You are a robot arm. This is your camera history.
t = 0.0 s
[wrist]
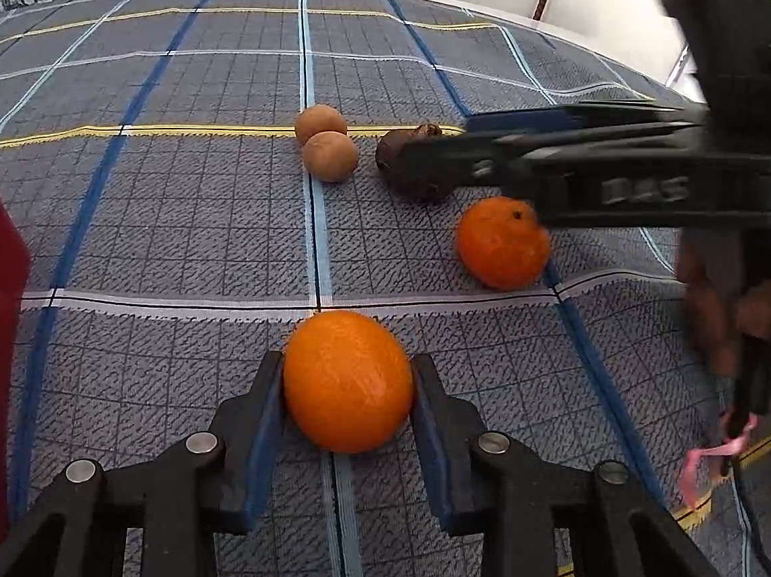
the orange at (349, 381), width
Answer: 3.3 cm
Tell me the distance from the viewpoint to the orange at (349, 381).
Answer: 9.4 cm
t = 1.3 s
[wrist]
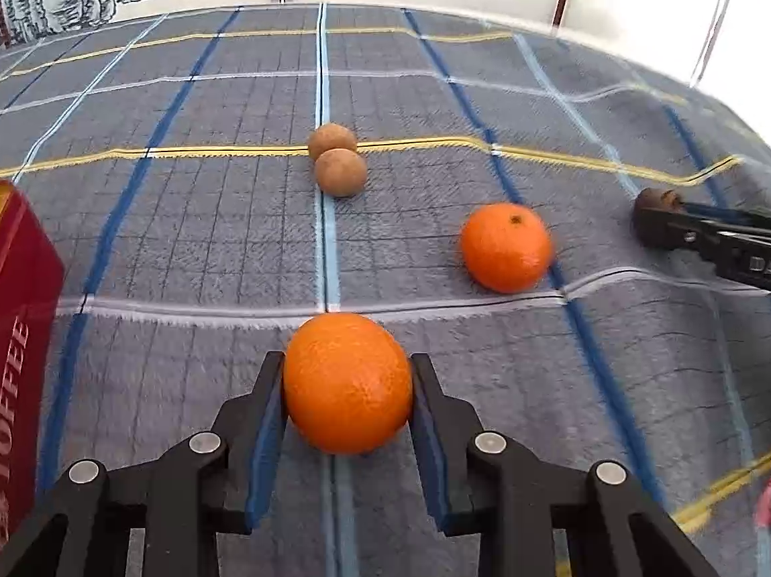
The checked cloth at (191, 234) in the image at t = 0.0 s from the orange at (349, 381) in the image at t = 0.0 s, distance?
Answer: 9.7 cm
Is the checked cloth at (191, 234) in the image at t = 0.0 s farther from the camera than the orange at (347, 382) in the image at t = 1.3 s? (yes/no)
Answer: Yes
